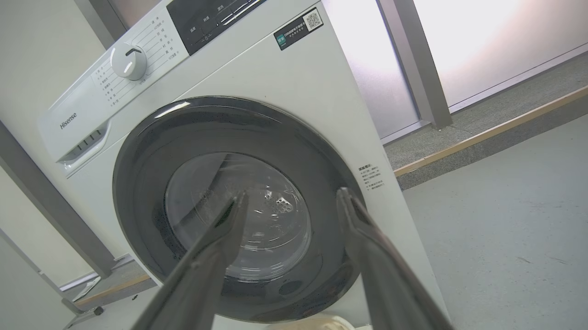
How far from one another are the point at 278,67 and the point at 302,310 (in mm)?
467

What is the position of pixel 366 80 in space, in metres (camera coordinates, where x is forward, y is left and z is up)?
(1.276, -0.426, 0.478)

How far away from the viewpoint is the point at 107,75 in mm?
331

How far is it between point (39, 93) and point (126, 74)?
59.30 inches

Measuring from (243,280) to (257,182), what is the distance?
9.69 inches

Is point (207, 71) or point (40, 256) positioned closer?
point (207, 71)

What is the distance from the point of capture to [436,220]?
82.2 centimetres

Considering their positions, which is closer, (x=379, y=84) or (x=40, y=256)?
(x=379, y=84)

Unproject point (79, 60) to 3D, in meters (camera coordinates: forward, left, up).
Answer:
(1.119, 1.094, 0.539)

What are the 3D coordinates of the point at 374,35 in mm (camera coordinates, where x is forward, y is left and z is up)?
(1197, -445, 692)

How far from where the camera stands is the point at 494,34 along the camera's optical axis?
1101 mm

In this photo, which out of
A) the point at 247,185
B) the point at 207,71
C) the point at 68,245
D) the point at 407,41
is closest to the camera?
the point at 207,71

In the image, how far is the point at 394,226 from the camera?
1.354 feet

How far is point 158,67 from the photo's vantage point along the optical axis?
309mm

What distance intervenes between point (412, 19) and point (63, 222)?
2624mm

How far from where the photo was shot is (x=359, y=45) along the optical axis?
1.22 metres

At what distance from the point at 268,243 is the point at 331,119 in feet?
1.02

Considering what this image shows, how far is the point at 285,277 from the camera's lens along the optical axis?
0.48m

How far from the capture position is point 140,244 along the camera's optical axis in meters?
0.45

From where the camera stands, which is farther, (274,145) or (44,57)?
(44,57)

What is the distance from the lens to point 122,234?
46.9 centimetres

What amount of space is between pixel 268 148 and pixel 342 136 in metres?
0.12

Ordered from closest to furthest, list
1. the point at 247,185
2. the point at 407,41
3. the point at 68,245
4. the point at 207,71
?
the point at 207,71 < the point at 247,185 < the point at 407,41 < the point at 68,245
